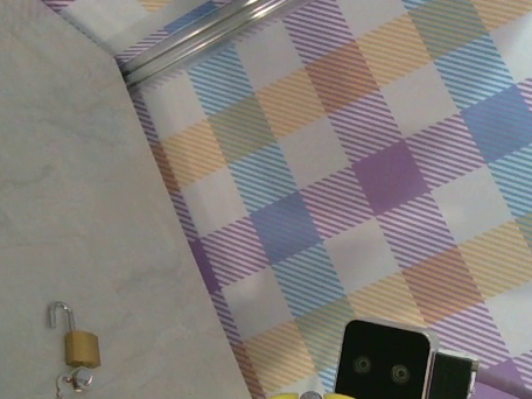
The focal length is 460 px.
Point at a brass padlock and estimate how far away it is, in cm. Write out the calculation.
Pixel: (82, 343)
Opposite edges: (61, 302), (89, 367)
Size in pixels = sqrt((89 - 61)^2 + (367 - 302)^2) = 71 px
True size: about 5.4 cm
Depth = focal length * true size / size in pixels = 460 * 5.4 / 71 = 35.0 cm
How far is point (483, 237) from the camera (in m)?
0.658
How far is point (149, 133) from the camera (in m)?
0.760
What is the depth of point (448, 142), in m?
0.674
